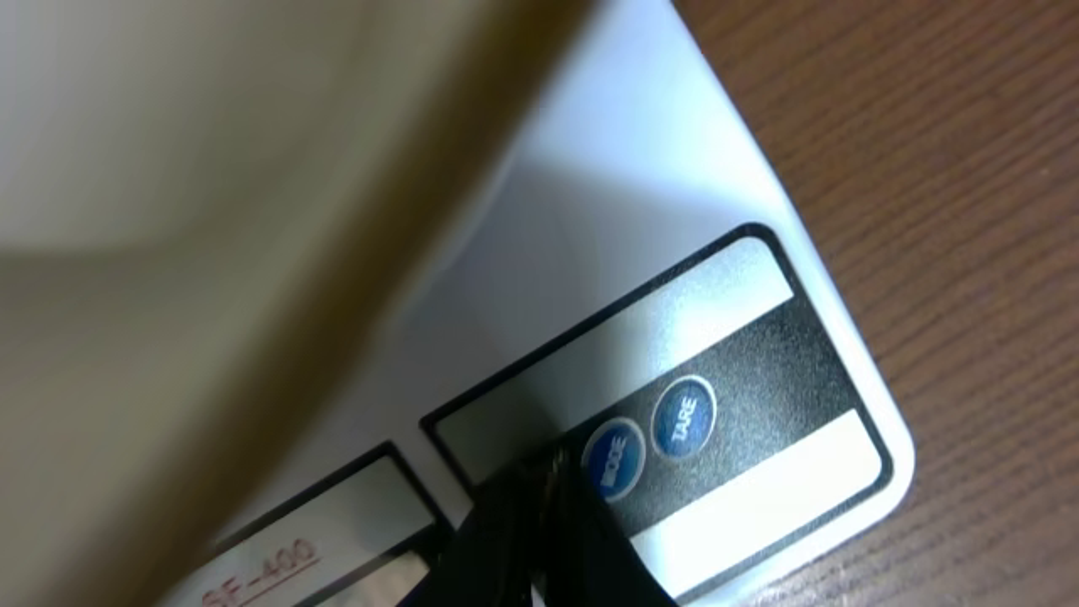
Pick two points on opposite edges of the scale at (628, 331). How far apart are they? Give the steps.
True size ≈ 8.4 cm
Edge pixels: (411, 300), (783, 574)
Size in the image = sqrt((783 - 411)^2 + (574 - 300)^2) = 462 px
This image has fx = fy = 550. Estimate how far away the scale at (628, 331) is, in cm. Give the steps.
Distance from the camera = focal length * true size / size in the image = 550 * 8.4 / 462 = 10.0 cm
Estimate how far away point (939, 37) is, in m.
0.110
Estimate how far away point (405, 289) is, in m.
0.093
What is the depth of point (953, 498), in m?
0.113
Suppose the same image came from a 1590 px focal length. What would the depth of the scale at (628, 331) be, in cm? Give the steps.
Distance from the camera = focal length * true size / size in the image = 1590 * 8.4 / 462 = 28.9 cm
